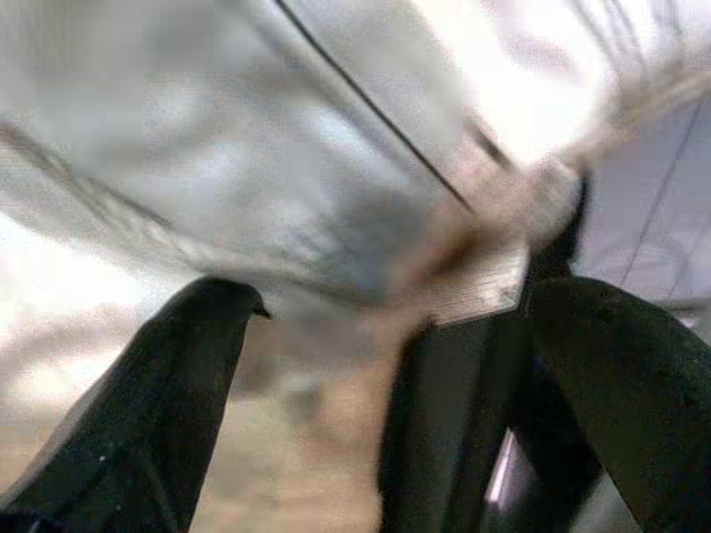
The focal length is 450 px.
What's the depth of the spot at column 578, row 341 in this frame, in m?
Around 0.085 m.
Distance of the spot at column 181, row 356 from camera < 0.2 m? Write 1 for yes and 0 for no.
1
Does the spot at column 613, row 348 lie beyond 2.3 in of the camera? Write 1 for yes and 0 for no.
1
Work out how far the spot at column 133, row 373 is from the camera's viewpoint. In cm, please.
Approximately 6.2 cm.
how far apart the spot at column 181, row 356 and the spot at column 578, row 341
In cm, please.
Approximately 7.1 cm.
